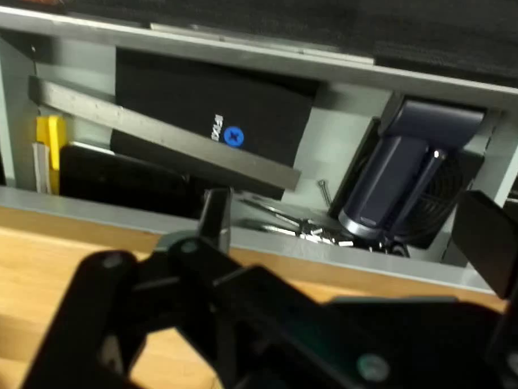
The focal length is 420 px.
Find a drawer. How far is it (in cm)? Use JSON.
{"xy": [343, 123], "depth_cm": 46.3}
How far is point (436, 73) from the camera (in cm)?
39.8
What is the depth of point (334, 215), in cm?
49.8
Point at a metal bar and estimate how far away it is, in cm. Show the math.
Pixel: (165, 134)
Edge pixels: (33, 88), (297, 182)
Apparent size = sqrt((297 - 33)^2 + (182 - 88)^2) = 280 px
Actual size: about 30.9 cm
Depth = focal length * actual size / apparent size = 420 * 30.9 / 280 = 46.4 cm
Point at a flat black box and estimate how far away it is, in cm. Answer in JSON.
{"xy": [256, 94], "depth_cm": 43.4}
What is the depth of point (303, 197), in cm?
50.3
